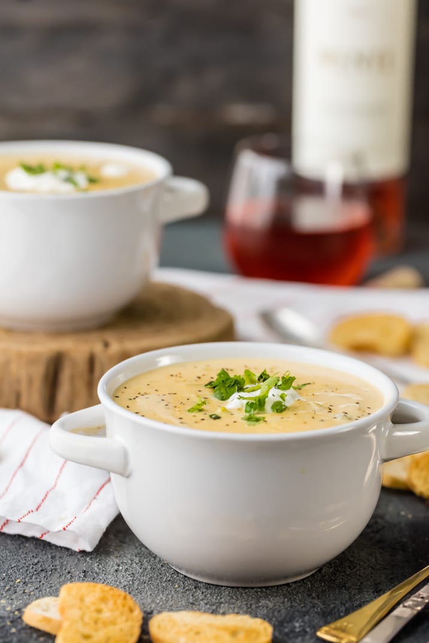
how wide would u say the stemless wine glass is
3.6 inches.
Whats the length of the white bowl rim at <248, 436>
5.0 inches.
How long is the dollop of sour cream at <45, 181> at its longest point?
1.7 inches.
